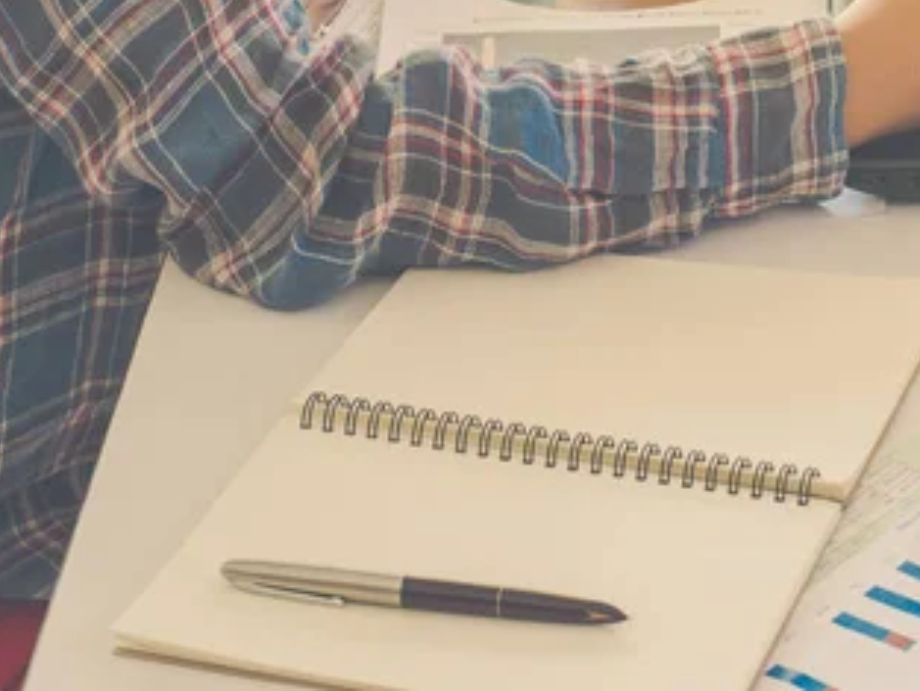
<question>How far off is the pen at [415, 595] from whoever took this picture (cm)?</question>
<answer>110.9</answer>
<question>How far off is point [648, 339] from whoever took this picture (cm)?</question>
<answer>123.8</answer>
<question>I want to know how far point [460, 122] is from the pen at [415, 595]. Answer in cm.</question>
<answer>24.8</answer>
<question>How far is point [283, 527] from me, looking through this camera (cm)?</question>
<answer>114.6</answer>
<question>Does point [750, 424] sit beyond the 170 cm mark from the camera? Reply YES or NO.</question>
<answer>NO</answer>
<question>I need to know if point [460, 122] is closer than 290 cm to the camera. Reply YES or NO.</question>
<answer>YES</answer>
